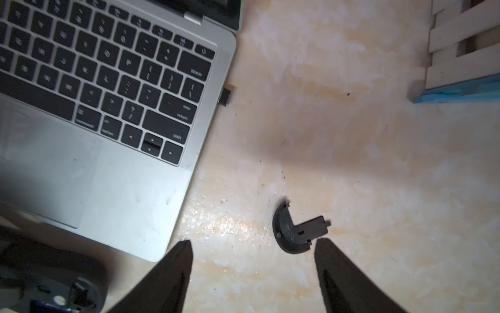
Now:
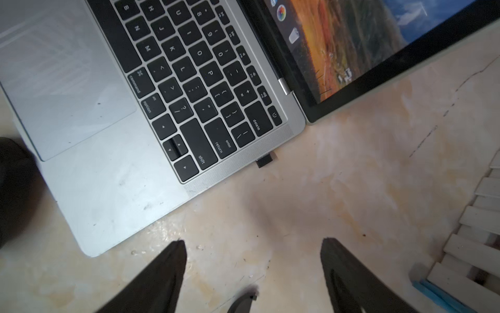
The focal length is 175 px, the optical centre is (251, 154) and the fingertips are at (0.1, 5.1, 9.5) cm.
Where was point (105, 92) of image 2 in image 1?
[71, 147]
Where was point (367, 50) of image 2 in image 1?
out of view
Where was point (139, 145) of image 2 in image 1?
[126, 165]
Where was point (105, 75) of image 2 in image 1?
[59, 135]
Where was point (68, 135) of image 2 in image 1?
[78, 198]
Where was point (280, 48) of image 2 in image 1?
out of view
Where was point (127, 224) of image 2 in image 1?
[164, 223]
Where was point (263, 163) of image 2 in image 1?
[226, 100]
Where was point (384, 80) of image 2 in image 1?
out of view
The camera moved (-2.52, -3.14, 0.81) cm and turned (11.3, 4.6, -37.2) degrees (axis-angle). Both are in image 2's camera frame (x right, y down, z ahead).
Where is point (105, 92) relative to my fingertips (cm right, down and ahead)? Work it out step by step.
Match in image 1: (71, 147)
Lens distortion: small, but non-square pixels can throw off triangulation
Estimated depth ~ 14.7 cm
Right of the camera ~ -12.3 cm
Down from the camera ~ -4.9 cm
Offset = (right, down, depth) - fingertips = (-12.3, -4.9, 14.7) - (0.1, 5.1, 9.5) = (-12.4, -10.0, 5.2) cm
Between the fingers? no
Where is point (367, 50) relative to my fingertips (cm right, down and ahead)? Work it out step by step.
Match in image 1: out of view, so can't triangulate
Estimated depth ~ 10.0 cm
Right of the camera ~ 6.6 cm
Down from the camera ~ -5.5 cm
Offset = (right, down, depth) - fingertips = (6.6, -5.5, 10.0) - (0.1, 5.1, 9.5) = (6.5, -10.6, 0.5) cm
Between the fingers? no
